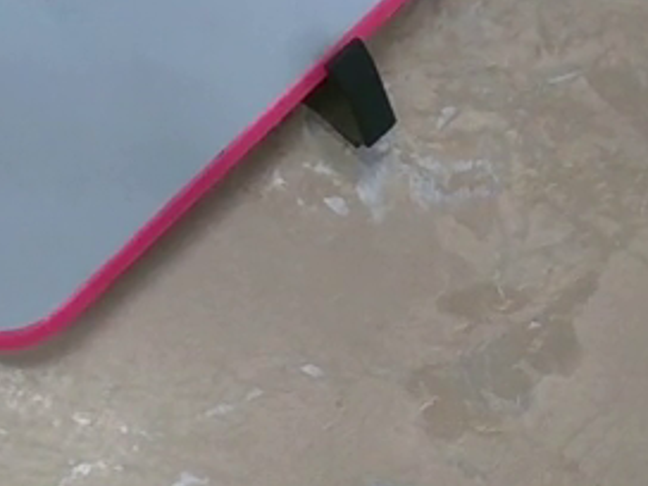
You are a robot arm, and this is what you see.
Q: From where this photo was taken, how far away is point (451, 34)? Report lengths in cm. Answer in JSON.
A: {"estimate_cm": 34.4}
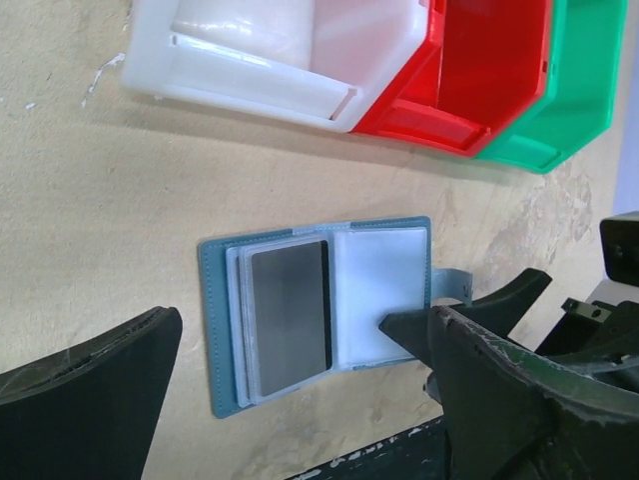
Q: From where this photo was taken, how far away is point (35, 355)? Report lengths in cm. Answer in JSON.
A: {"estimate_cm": 18.6}
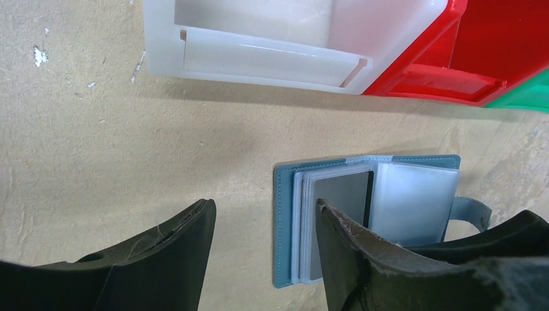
Q: From where this photo was taken, how far away is point (320, 234)? Report lengths in cm. Answer in JSON.
A: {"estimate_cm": 13.1}
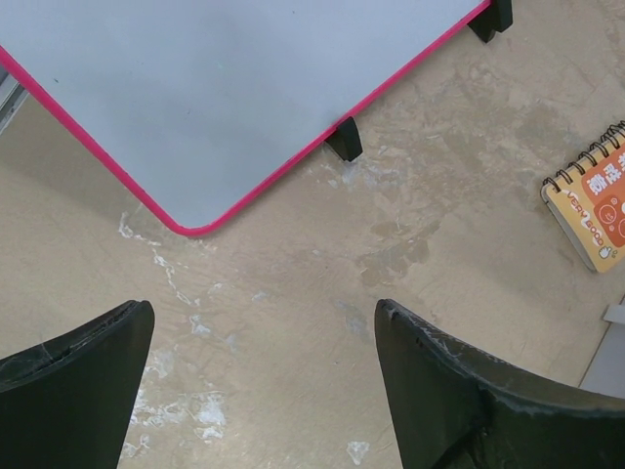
Q: From where this photo was taken, how far away is point (603, 265)? Report lengths in cm. Answer in JSON.
A: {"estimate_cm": 33.5}
